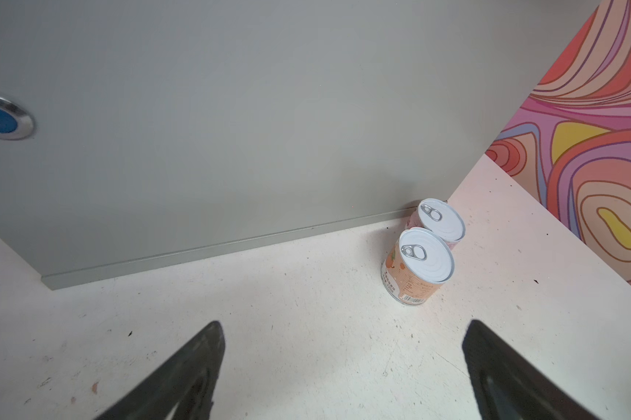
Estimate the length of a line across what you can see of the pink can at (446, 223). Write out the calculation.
True size ~ 7.9 cm
Opposite edges: (416, 209), (465, 232)
Size in the image = sqrt((465 - 416)**2 + (232 - 209)**2) = 54 px
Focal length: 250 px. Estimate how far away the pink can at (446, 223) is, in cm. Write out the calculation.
Depth = focal length * true size / size in the image = 250 * 7.9 / 54 = 36.6 cm
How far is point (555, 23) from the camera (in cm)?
25.3
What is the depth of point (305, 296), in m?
0.293
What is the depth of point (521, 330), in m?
0.347
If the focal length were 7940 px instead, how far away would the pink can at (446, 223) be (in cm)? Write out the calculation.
Depth = focal length * true size / size in the image = 7940 * 7.9 / 54 = 1161.6 cm
